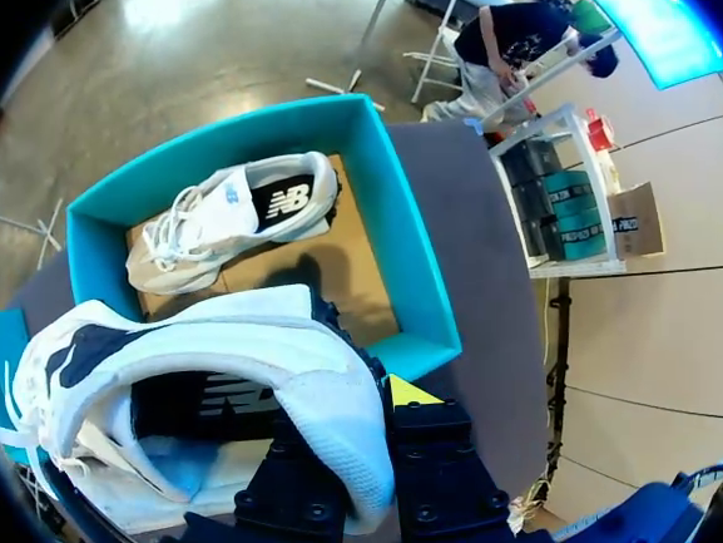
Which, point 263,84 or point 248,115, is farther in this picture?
point 263,84

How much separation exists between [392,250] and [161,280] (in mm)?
281

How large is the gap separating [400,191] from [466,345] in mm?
299

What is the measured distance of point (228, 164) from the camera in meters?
0.28

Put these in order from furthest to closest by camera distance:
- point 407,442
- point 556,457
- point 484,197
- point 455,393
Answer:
1. point 556,457
2. point 484,197
3. point 455,393
4. point 407,442

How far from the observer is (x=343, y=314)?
14.15 inches

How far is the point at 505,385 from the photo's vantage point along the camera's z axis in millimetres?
438

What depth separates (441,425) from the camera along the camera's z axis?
0.238 ft

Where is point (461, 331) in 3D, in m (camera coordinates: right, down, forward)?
(0.169, 0.101, 0.415)

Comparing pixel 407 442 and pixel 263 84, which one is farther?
pixel 263 84

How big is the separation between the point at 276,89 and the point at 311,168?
1289 mm

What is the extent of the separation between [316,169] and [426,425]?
232mm

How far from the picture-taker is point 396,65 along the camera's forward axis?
4.435 feet

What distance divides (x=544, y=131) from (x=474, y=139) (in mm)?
1248

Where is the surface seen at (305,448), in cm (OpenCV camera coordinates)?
(-1.8, 5.5, 6.8)

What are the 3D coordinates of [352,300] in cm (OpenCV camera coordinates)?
(-1.2, 4.0, 36.4)

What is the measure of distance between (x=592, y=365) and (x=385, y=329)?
6.096ft

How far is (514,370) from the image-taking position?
447mm

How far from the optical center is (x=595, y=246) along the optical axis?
96.9 cm

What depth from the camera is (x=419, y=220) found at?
0.25 meters

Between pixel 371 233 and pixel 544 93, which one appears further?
pixel 544 93

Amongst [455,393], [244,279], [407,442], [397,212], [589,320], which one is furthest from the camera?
[589,320]

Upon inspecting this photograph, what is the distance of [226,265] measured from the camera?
0.32 metres
